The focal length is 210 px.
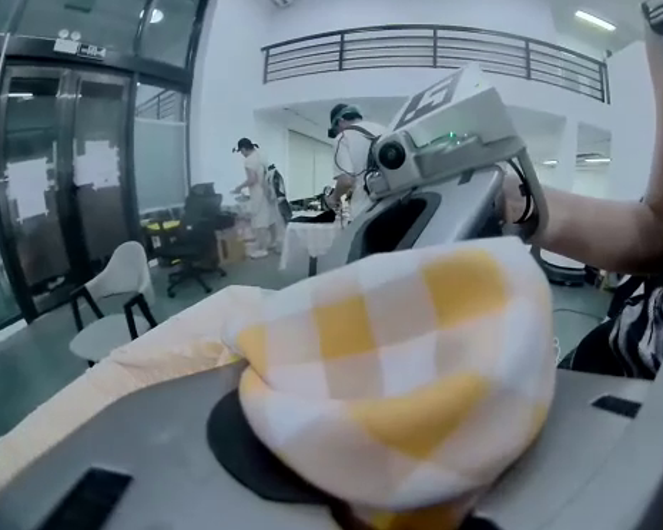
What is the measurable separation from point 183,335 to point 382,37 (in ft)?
13.768

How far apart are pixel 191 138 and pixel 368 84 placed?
109.53 inches

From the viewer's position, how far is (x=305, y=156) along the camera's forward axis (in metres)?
5.085

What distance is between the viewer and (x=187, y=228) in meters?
2.073

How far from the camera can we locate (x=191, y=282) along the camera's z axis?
2301mm

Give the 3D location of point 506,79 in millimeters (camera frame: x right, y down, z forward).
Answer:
(2458, -2695, 1776)

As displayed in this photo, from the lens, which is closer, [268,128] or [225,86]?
[225,86]

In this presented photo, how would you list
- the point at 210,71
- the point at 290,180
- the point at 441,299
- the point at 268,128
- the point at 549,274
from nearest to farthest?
the point at 441,299, the point at 549,274, the point at 210,71, the point at 268,128, the point at 290,180

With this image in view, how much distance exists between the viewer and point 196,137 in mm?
2637

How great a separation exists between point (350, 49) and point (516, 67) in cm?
267.2

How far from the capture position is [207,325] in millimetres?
540

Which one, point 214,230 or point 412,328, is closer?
point 412,328

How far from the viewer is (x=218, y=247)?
8.533ft

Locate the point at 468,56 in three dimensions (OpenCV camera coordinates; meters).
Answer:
(1.901, -3.079, 1.878)

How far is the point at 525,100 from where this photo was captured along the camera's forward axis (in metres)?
1.785

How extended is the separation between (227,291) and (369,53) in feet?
12.644

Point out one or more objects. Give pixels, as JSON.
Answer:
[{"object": "white chair", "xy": [123, 289]}]

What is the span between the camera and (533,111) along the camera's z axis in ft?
5.954
